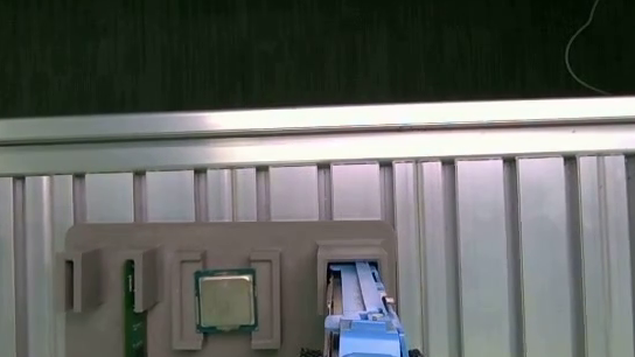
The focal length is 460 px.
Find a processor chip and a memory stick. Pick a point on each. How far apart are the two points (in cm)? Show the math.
Processor chip: pixel (225, 301), depth ≈ 27.4 cm
Memory stick: pixel (131, 354), depth ≈ 26.6 cm
Difference in the image plane ≈ 6.1 cm
Depth difference = 27.4 - 26.6 = 0.8 cm
Total distance = √(difference in the image plane² + depth difference²) = √(6.1² + 0.8²) = 6.2 cm
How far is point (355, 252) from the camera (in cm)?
26.1
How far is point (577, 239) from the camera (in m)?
0.30
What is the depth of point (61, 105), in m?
1.11
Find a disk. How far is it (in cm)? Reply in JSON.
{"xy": [360, 288], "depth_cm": 20.7}
